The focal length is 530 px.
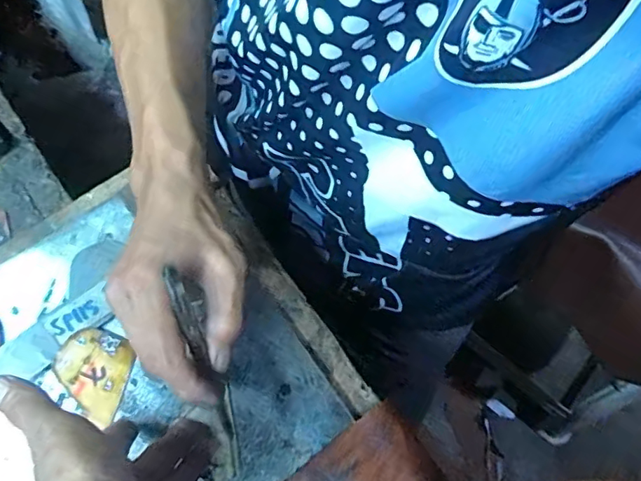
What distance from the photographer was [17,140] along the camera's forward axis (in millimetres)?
486

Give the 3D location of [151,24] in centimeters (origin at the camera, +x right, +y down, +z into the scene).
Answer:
(-10.8, -13.8, 33.2)

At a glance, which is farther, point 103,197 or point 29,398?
point 103,197

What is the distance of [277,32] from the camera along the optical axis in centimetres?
24.5

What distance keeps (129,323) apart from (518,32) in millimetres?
236

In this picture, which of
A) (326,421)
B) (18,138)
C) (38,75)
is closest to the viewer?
(326,421)

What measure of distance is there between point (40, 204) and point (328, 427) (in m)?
0.311

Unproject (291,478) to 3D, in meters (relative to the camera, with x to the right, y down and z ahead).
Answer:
(-0.020, 0.160, 0.356)

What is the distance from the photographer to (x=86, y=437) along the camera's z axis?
9.44 inches

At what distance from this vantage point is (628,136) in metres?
0.188

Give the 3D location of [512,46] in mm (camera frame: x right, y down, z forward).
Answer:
(64, -65, 177)

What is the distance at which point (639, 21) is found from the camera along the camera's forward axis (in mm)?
151

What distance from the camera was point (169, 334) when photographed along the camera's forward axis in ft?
0.932

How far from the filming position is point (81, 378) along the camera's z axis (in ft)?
1.220

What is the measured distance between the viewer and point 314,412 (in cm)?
36.8

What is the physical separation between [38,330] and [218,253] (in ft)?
0.567

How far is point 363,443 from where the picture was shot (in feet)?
1.178

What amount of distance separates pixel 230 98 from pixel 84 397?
24.4 cm

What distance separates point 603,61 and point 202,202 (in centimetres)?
22.3

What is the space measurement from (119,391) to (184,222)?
0.494ft

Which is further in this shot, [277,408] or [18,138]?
[18,138]

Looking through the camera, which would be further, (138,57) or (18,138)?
(18,138)

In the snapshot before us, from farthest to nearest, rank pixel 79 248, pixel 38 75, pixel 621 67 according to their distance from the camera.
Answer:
pixel 38 75
pixel 79 248
pixel 621 67
